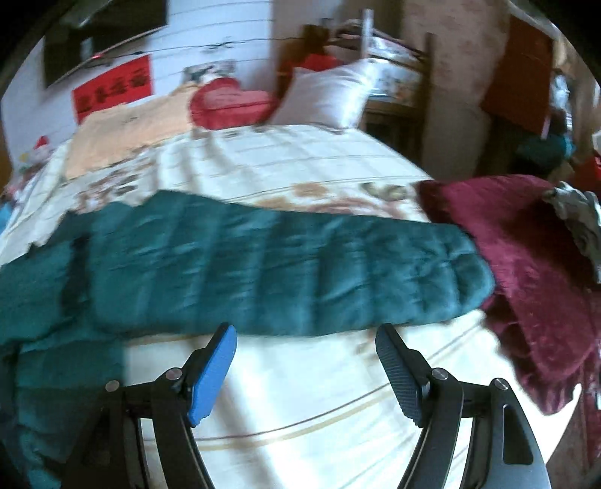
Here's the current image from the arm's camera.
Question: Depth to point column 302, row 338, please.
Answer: roughly 7.3 inches

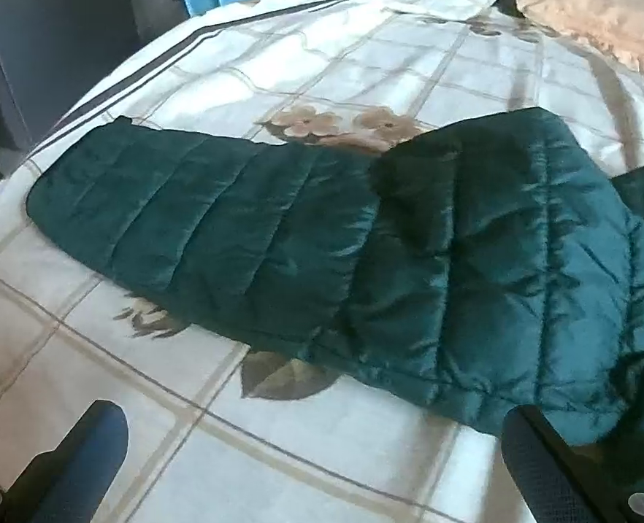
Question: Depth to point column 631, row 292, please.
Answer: roughly 7.0 inches

